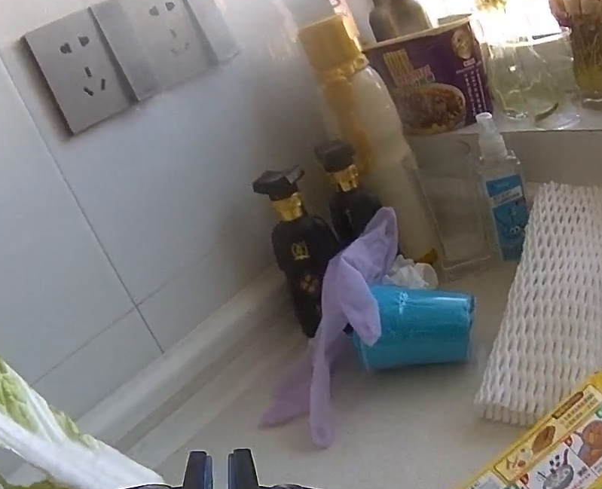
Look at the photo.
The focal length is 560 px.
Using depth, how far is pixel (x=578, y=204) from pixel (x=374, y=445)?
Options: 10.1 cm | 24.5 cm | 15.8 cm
24.5 cm
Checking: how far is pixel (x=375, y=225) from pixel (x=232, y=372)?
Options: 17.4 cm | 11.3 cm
17.4 cm
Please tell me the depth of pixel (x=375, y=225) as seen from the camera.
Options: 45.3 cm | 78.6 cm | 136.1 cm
45.3 cm
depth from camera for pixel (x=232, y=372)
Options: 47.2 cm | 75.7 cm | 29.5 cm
47.2 cm
